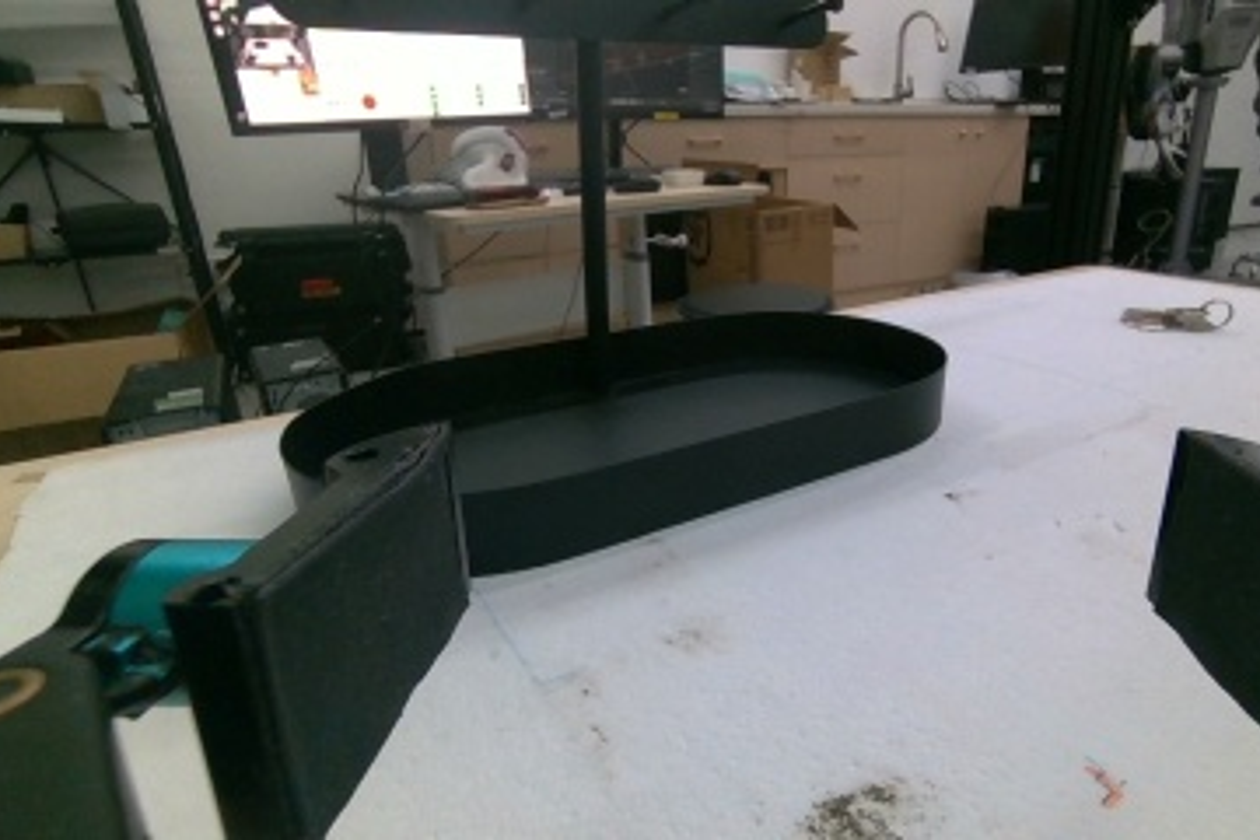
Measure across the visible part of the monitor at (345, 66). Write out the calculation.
True span ≈ 57.9 cm
Endpoints: (215, 66), (523, 66)
Span in the image = 523 - 215 = 308 px
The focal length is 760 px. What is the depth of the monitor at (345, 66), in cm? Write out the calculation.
Depth = focal length * true span / span in the image = 760 * 57.9 / 308 = 142.9 cm
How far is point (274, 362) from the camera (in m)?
1.571
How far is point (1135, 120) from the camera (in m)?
3.156
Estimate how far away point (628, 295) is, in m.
2.120
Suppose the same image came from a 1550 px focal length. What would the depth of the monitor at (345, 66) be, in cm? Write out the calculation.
Depth = focal length * true span / span in the image = 1550 * 57.9 / 308 = 291.4 cm
